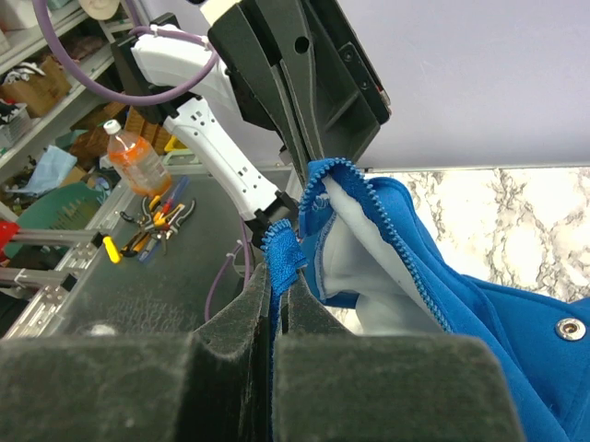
[INFO] the bottle measured length: 19.5 centimetres
[INFO] depth at the bottle: 81.6 centimetres
[INFO] required jaw opening for the bottle: 9.8 centimetres
